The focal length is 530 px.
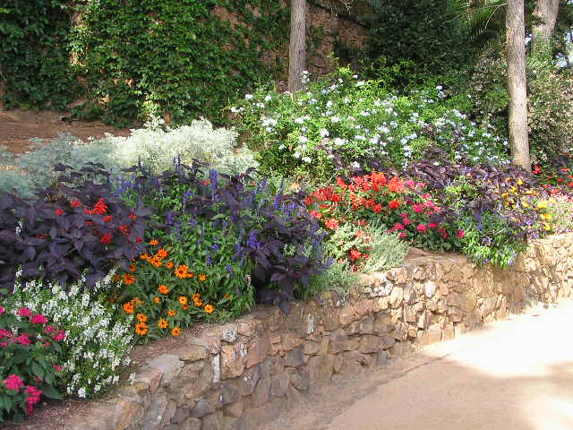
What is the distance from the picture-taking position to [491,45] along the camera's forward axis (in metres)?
11.5

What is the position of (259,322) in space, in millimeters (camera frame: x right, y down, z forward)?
(-169, 666, 3291)

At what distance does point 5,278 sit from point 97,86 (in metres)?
6.32

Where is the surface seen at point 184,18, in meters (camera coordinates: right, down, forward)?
(-1.49, -2.89, 7.83)

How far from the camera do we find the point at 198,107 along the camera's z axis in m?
8.12

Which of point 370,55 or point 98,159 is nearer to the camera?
point 98,159

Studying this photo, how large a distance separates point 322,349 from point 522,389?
4.84 ft

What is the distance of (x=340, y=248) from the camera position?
4.43m

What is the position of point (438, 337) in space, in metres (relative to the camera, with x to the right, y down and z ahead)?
(1.41, 1.13, 4.94)

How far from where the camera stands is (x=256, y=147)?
6.66 m

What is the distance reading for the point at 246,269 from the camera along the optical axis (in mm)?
3303

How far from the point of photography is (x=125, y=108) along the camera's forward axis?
26.9ft

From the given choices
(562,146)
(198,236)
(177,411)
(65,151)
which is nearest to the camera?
(177,411)

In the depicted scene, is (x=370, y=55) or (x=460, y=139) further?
(x=370, y=55)

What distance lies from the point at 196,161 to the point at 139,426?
1.88 metres

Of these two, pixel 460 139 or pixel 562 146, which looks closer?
pixel 460 139

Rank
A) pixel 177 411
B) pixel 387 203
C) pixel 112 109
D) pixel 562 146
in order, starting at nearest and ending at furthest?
pixel 177 411, pixel 387 203, pixel 112 109, pixel 562 146

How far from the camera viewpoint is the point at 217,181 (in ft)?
12.4

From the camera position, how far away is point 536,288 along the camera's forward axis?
21.0 feet

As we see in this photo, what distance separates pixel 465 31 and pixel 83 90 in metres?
7.89

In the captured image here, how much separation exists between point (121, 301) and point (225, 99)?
5.95m

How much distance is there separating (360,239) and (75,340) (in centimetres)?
259

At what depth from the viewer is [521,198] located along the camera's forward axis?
6410 millimetres
